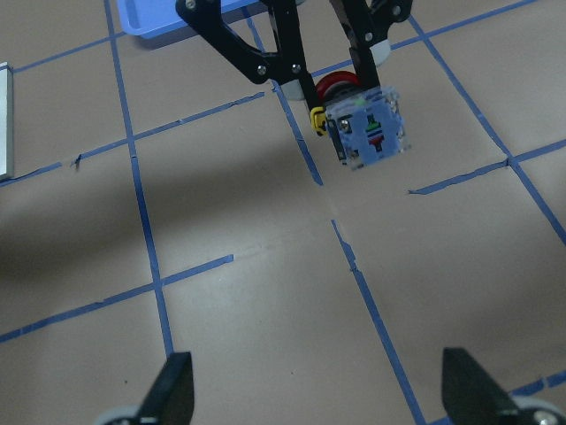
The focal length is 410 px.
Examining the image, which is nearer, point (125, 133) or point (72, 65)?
point (125, 133)

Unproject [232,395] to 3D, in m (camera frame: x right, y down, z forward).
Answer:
(-0.058, 0.200, 0.450)

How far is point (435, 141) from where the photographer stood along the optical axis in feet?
1.806

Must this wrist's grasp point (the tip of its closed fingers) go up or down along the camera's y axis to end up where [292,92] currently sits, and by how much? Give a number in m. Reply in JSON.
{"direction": "up", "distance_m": 0.134}

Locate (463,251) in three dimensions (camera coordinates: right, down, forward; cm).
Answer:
(21.0, 4.5, 48.3)

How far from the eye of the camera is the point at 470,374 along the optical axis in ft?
0.409

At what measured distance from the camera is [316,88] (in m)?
0.262

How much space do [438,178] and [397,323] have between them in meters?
0.194

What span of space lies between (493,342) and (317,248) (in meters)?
0.217

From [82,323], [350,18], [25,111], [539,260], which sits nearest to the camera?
[350,18]

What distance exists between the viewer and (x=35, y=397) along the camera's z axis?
0.478 m

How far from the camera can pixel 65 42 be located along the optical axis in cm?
74.4

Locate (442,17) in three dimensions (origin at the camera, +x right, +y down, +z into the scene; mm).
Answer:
(248, -306, 644)

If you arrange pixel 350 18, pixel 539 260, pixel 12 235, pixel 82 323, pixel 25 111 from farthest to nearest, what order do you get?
pixel 25 111 → pixel 12 235 → pixel 82 323 → pixel 539 260 → pixel 350 18

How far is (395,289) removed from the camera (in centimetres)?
47.5

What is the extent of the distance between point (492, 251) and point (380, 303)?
14.4 cm

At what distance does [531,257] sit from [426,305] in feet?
0.442

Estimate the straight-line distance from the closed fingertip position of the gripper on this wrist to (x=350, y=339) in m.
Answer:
0.315

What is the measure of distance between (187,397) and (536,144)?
1.802ft

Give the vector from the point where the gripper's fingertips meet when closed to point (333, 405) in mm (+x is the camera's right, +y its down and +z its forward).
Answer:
(40, 144, 272)

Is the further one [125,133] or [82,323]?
[125,133]

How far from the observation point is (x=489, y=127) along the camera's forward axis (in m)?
0.548

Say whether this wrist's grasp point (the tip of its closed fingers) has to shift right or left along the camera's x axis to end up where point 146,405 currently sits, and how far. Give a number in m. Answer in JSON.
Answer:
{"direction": "left", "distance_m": 0.050}

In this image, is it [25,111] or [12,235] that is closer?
[12,235]

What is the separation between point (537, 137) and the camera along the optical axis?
0.533 metres

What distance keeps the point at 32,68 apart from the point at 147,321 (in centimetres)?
53.2

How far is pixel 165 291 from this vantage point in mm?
512
